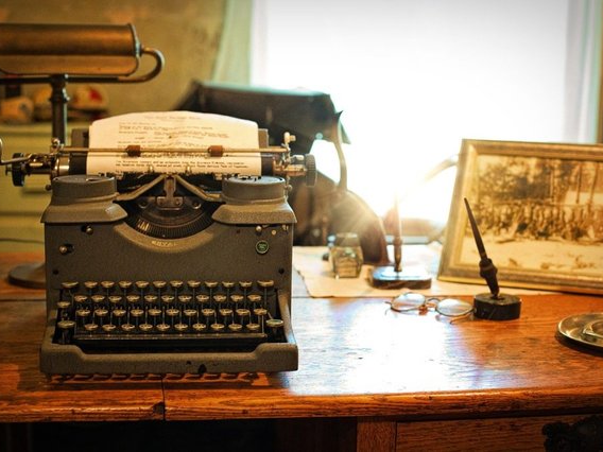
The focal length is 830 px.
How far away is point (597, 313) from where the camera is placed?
152 centimetres

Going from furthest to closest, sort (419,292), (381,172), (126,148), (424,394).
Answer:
(381,172) → (419,292) → (126,148) → (424,394)

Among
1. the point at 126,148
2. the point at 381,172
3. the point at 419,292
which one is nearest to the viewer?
the point at 126,148

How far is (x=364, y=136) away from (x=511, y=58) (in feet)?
2.42

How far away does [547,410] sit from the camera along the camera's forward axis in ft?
4.20

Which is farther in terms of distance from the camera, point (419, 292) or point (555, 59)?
point (555, 59)

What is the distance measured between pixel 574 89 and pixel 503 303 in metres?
2.47

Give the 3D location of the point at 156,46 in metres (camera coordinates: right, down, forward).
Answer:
(-0.66, -0.82, 3.76)

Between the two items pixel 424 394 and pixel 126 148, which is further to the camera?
pixel 126 148

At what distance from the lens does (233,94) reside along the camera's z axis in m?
2.25

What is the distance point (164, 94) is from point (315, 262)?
79.6 inches

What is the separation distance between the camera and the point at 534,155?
1.84m

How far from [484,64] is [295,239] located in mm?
1636

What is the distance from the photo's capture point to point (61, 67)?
183cm

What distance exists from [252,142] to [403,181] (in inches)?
21.7

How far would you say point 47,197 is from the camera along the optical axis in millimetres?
3352

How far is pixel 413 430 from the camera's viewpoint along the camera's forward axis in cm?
125

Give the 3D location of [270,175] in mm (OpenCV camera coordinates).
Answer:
(-57, -91, 1495)

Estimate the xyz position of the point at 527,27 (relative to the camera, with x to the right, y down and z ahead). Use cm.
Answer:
(99, -88, 366)

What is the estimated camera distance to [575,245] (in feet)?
5.90

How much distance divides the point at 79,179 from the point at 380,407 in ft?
2.00

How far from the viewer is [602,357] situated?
1375mm

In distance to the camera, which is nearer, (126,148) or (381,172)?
(126,148)
